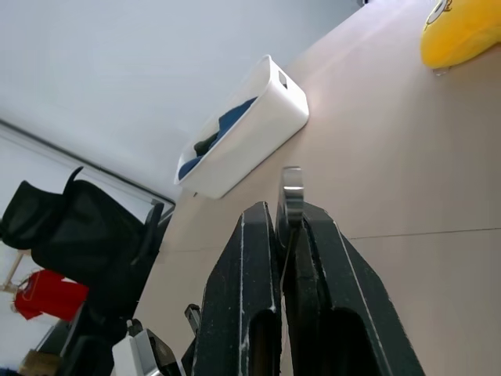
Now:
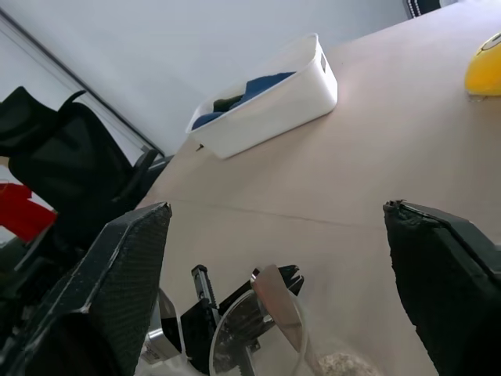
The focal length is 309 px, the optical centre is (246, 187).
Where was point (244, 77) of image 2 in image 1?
[216, 114]
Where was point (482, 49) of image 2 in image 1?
[428, 23]
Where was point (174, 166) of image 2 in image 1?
[177, 217]
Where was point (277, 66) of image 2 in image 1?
[243, 95]
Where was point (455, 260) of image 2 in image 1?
on the gripper
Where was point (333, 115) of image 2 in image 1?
[308, 127]
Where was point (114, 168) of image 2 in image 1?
[128, 231]
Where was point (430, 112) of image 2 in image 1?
[399, 98]
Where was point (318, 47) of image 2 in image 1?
[272, 66]
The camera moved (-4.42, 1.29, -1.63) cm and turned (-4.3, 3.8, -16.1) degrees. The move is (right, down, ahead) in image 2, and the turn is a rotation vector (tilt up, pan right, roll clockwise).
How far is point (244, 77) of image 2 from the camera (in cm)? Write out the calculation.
Same point in image 1: (216, 114)
Lens distortion: small
Without the rotation = (216, 114) rotated by (4.3, -3.8, 16.1) degrees = (220, 80)
Disparity in x = 220 − 244 = -24 px
Pixels from centre = 220 − 246 = -26 px
Depth = (focal length × move right − pixels from centre × move ahead) ÷ disparity = (309 × (-4.42) − (-26) × (-1.63)) ÷ (-24) = (-1365.78 − 42.38) ÷ (-24) = -1408.16 ÷ (-24) = 58.7 cm
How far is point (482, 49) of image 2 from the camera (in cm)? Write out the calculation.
Same point in image 1: (428, 23)
Lens distortion: small
Without the rotation = (428, 23) rotated by (4.3, -3.8, 16.1) degrees = (448, 55)
Disparity in x = 448 − 482 = -34 px
Pixels from centre = 448 − 246 = 202 px
Depth = (focal length × move right − pixels from centre × move ahead) ÷ disparity = (309 × (-4.42) − 202 × (-1.63)) ÷ (-34) = (-1365.78 − (-329.26)) ÷ (-34) = -1036.52 ÷ (-34) = 30.5 cm
